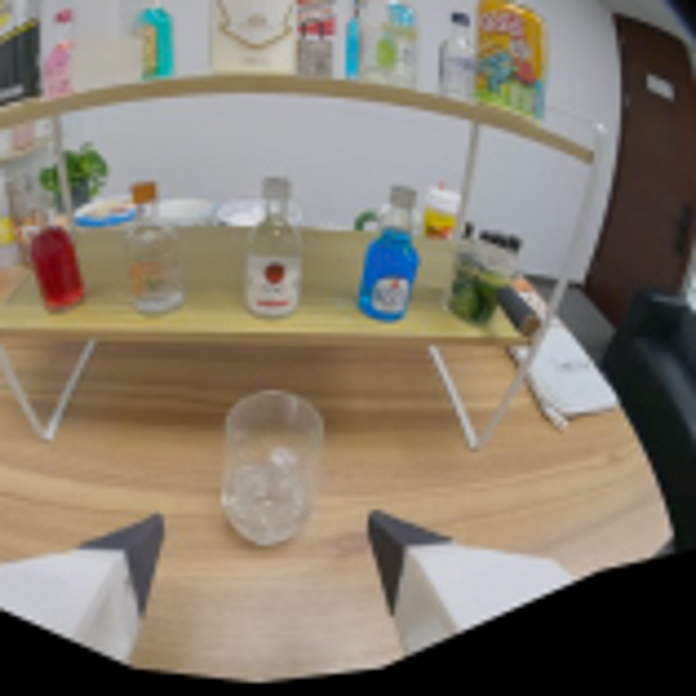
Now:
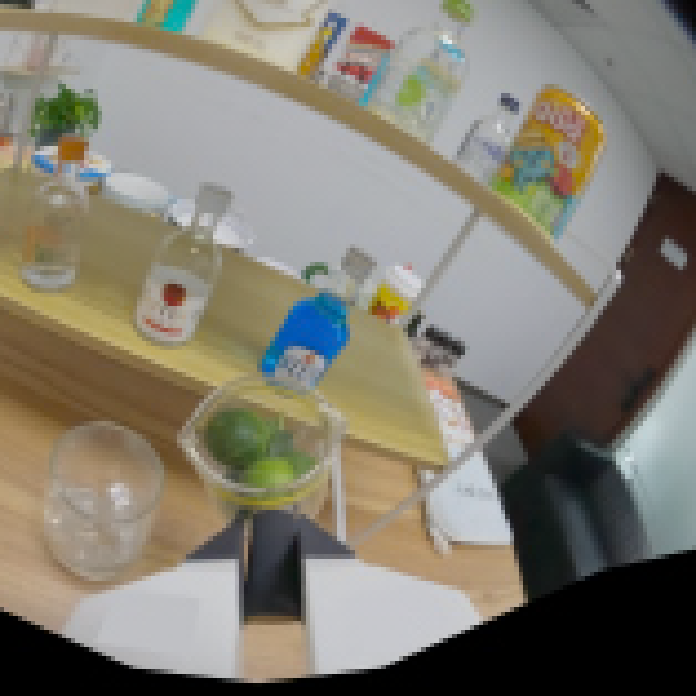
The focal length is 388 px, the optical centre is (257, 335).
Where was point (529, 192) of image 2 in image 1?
[505, 91]
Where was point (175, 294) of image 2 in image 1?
[275, 273]
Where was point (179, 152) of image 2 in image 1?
[190, 165]
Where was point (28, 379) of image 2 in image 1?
[159, 402]
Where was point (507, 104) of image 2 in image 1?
[459, 20]
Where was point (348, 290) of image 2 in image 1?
[403, 221]
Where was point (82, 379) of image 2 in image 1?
[205, 384]
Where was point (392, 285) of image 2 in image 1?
[434, 208]
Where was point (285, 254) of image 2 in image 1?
[331, 217]
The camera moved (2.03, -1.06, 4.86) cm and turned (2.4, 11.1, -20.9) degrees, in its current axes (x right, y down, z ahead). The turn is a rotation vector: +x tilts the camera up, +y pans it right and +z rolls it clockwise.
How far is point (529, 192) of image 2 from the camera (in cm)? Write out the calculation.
Match in image 1: (505, 91)
Lens distortion: too large to triangulate
Depth ≈ 16.2 cm
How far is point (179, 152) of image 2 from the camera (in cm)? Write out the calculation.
Match in image 1: (190, 165)
Lens distortion: too large to triangulate
Depth ≈ 183.7 cm
